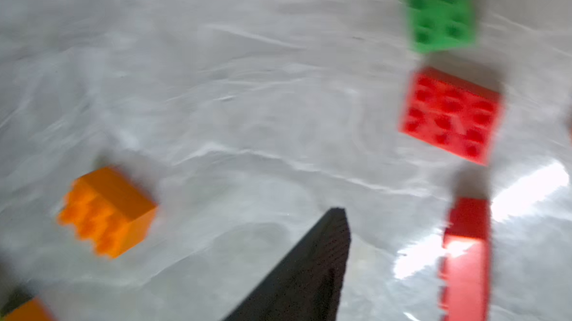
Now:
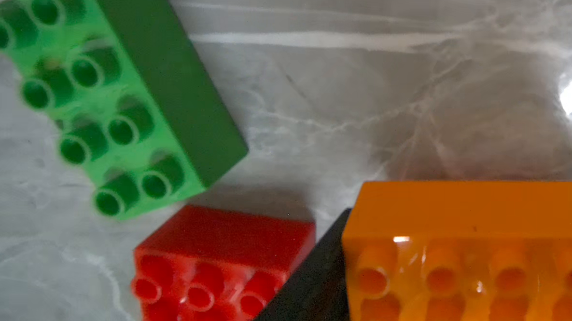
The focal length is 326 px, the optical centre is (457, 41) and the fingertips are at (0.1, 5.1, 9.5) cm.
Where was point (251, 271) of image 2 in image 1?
[472, 102]
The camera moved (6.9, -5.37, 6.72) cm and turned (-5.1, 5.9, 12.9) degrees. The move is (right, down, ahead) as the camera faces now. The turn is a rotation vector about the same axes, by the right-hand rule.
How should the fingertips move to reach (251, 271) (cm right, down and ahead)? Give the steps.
In image 1: (472, 102)
Lens distortion: small
With the camera's turn undone = (472, 102) rotated by (5.1, -5.9, -12.9) degrees = (449, 71)
Disparity in y = 71 − 271 = -200 px
Pixels from centre = 71 − 41 = 30 px
Depth = (focal length × move down − pixels from centre × move ahead) ÷ disparity = (326 × (-5.37) − 30 × 6.72) ÷ (-200) = (-1750.62 − 201.6) ÷ (-200) = -1952.22 ÷ (-200) = 9.8 cm
Right of the camera ≈ -6.2 cm
Down from the camera ≈ 6.4 cm
Offset = (right, down, depth) − fingertips = (-6.2, 6.4, 9.8) − (0.1, 5.1, 9.5) = (-6.3, 1.3, 0.3) cm
Would the fingertips close on that exact spot? no
